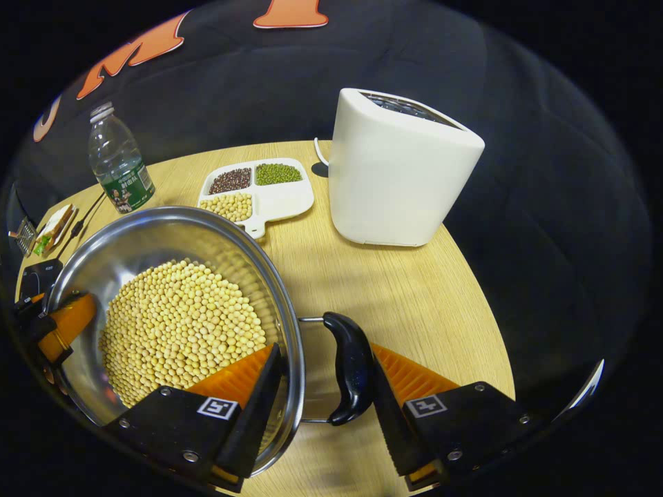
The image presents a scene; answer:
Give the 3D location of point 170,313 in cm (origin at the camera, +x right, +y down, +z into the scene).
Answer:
(-14.2, 6.2, 15.8)

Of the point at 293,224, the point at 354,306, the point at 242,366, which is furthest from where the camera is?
the point at 293,224

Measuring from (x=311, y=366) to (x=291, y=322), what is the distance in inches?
2.76

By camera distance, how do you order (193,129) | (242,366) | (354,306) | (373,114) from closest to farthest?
(242,366) < (373,114) < (354,306) < (193,129)

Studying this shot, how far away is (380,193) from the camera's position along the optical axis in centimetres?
18.7

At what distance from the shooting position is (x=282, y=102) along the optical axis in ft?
1.328

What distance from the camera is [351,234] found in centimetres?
22.7

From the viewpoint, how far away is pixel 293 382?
9.4cm

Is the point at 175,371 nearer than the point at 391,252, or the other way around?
the point at 175,371

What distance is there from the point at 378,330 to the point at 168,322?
18.5 centimetres

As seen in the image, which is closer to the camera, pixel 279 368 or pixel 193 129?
pixel 279 368

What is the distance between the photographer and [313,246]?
23.5 centimetres

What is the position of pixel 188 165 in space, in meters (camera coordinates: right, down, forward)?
(-0.283, -0.203, 0.370)

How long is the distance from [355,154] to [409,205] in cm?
7.1

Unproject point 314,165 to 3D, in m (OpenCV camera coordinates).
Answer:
(-0.026, -0.161, 0.362)

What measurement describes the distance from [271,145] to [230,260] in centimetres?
36.8

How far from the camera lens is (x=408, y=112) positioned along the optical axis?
0.234 metres

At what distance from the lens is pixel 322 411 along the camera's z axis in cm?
12.7

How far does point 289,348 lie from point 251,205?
0.206 metres

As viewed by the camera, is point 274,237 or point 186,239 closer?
point 186,239

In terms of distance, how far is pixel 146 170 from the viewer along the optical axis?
17.8 centimetres

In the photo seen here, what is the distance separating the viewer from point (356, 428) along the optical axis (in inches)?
4.57

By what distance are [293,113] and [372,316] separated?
50.0cm
